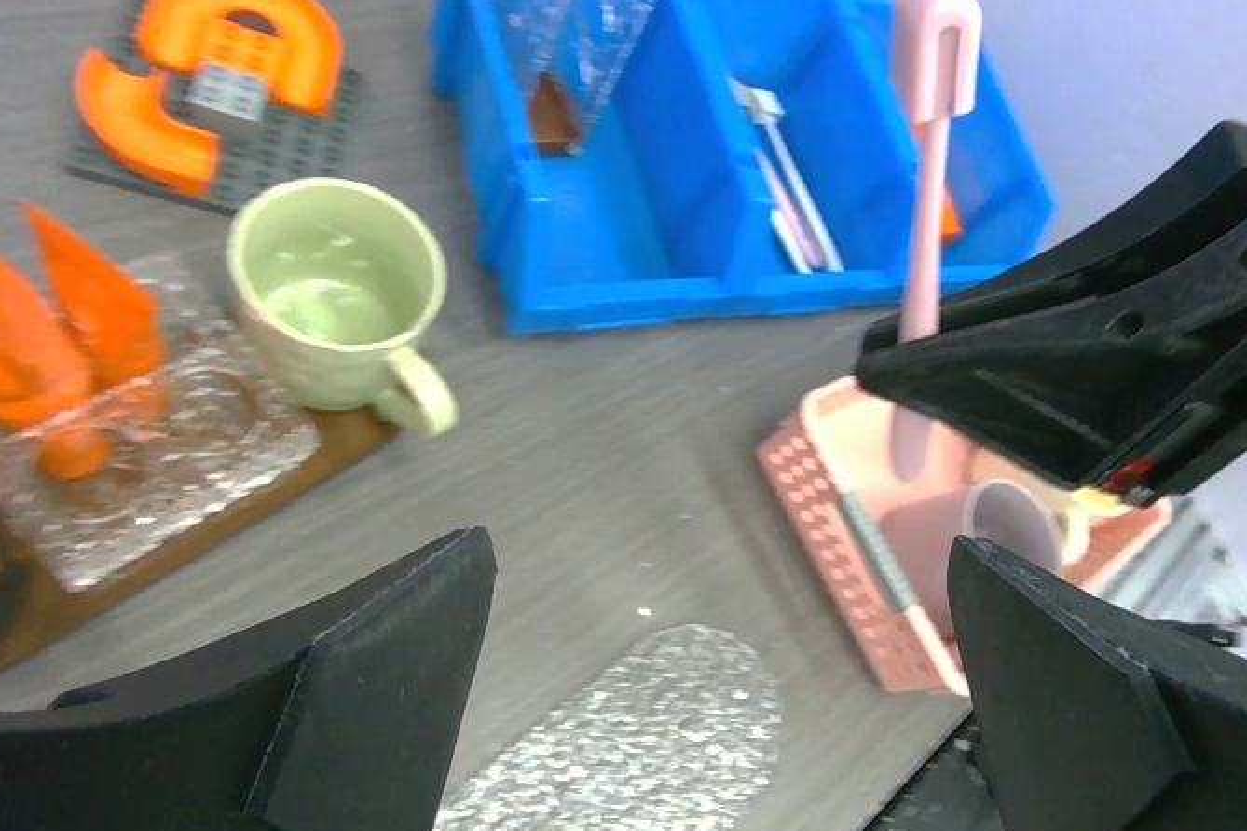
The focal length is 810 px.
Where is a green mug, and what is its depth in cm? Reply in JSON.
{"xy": [332, 250], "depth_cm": 40.8}
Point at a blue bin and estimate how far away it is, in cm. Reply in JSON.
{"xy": [623, 228], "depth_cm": 58.4}
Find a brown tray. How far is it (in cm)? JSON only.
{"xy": [8, 610], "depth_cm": 31.3}
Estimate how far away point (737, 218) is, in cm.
51.2
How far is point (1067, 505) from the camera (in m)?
0.60
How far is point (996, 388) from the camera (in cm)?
24.2
